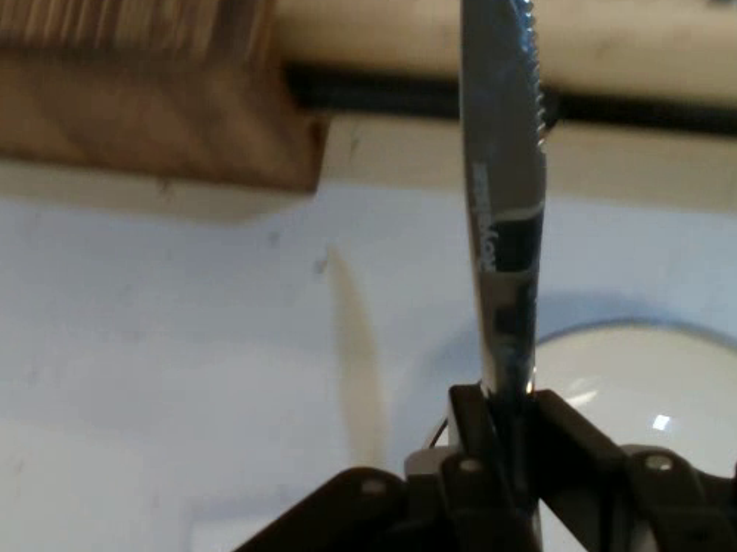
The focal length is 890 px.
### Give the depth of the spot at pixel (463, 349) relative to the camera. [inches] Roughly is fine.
16 inches

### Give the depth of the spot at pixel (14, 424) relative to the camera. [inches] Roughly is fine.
17 inches

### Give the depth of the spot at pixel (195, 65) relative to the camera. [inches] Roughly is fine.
12 inches

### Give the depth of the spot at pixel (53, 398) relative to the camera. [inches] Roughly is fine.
17 inches

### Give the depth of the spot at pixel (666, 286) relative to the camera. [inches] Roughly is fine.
16 inches

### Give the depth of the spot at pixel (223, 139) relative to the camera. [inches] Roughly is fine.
15 inches

